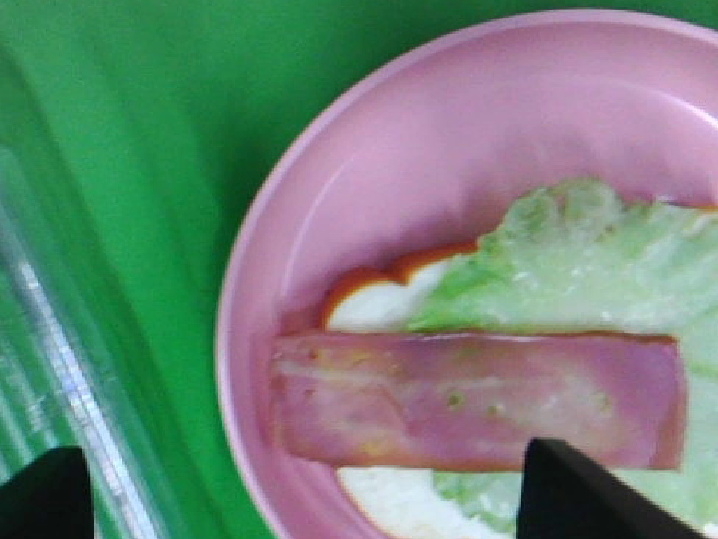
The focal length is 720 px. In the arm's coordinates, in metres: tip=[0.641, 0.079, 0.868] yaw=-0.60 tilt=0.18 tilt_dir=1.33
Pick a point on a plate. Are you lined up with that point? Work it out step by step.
Plate: pixel (656, 106)
Where the gripper would land: (319, 335)
Error right in the picture ≈ 0.099 m
Error up in the picture ≈ 0.073 m
Picture right, in the arm's axes = (cos(yaw), sin(yaw)) = (cos(-0.60), sin(-0.60)) = (0.825, -0.565)
Picture up, in the arm's axes = (-sin(yaw), cos(yaw)) = (0.565, 0.825)
Move = error right × picture right + error up × picture up = 0.099 × (0.825, -0.565) + 0.073 × (0.565, 0.825) = (0.123, 0.004) m
New position = tip + move = (0.641, 0.079) + (0.123, 0.004) = (0.764, 0.083) m
Length of the move = √(0.123² + 0.004²) = 0.123 m
Lined up (within 0.02 m)? 0.123 ≥ 0.02, so no
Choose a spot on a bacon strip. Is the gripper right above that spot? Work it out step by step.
Bacon strip: pixel (425, 401)
Where the gripper would land: (319, 335)
Error right in the picture ≈ 0.034 m
Error up in the picture ≈ -0.018 m
Picture right, in the arm's axes = (cos(yaw), sin(yaw)) = (cos(-0.60), sin(-0.60)) = (0.825, -0.565)
Picture up, in the arm's axes = (-sin(yaw), cos(yaw)) = (0.565, 0.825)
Move = error right × picture right + error up × picture up = 0.034 × (0.825, -0.565) + (-0.018) × (0.565, 0.825) = (0.018, -0.034) m
New position = tip + move = (0.641, 0.079) + (0.018, -0.034) = (0.659, 0.045) m
Length of the move = √(0.018² + (-0.034)²) = 0.038 m
Lined up (within 0.02 m)? 0.038 ≥ 0.02, so no
